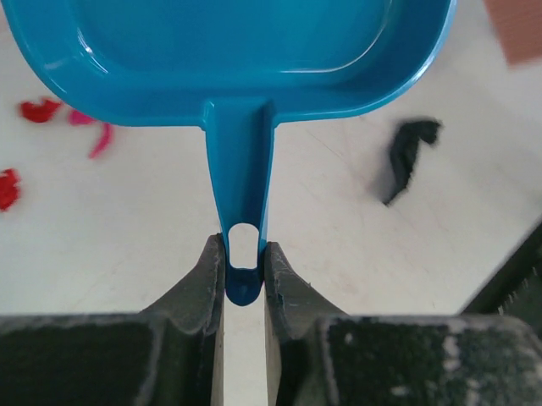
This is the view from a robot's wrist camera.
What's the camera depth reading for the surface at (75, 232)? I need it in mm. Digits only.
430
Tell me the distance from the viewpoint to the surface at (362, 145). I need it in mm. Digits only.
484
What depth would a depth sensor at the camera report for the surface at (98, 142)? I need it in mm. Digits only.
465
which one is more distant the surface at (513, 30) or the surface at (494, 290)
surface at (494, 290)
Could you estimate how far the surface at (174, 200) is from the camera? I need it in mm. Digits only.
448
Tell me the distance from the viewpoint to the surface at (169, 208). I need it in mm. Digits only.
445
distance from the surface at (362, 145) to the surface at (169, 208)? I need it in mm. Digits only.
262
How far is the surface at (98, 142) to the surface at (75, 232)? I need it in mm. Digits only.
120
